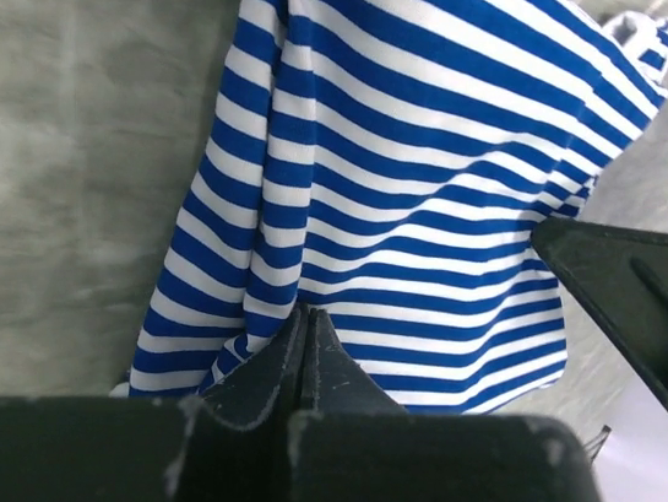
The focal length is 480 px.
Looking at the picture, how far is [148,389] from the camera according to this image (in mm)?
122

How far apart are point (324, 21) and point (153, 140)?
0.145ft

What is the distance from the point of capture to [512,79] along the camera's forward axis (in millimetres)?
123

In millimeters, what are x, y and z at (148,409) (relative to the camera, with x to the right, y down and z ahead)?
(-13, 11, 33)

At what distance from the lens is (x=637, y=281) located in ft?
0.56

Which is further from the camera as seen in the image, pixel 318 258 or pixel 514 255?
pixel 514 255

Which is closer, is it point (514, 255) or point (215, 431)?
point (215, 431)

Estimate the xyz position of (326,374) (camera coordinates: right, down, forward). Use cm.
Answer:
(-0.1, 2.3, 9.0)

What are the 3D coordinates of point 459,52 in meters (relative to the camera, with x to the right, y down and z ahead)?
(0.028, -0.045, 0.109)

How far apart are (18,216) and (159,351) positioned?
45 mm

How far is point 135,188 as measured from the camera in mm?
106

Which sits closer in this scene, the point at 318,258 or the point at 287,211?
the point at 287,211

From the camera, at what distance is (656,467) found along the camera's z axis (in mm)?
600

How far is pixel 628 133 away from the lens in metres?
0.18

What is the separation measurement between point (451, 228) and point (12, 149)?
12.2 centimetres

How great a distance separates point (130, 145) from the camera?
0.333 ft

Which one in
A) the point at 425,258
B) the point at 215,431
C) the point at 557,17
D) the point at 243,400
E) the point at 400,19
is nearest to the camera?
the point at 215,431

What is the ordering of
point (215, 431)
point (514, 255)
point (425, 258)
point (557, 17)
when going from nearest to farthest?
point (215, 431) < point (557, 17) < point (425, 258) < point (514, 255)

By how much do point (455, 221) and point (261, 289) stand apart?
7.3 cm

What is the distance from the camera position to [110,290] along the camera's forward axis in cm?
11.3

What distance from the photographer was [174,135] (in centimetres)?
10.6

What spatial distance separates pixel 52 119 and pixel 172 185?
28 millimetres

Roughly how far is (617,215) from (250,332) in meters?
0.27
